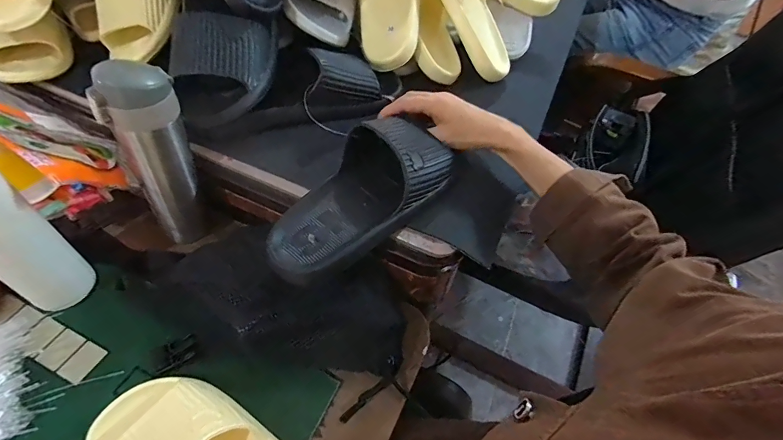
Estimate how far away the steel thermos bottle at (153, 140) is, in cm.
44.9
